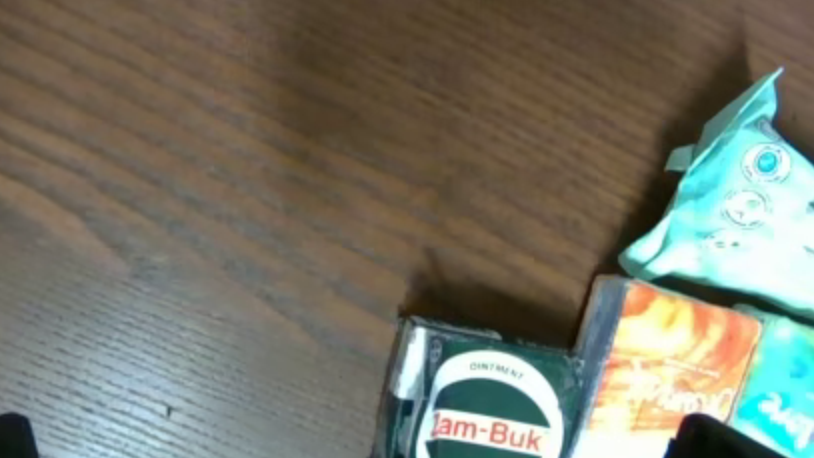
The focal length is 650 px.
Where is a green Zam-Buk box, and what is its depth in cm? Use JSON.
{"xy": [483, 411], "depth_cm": 21.4}
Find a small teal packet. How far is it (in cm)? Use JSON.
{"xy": [767, 233], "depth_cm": 21.2}
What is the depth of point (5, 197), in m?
0.227
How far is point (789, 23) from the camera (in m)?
0.248
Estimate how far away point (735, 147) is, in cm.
21.3
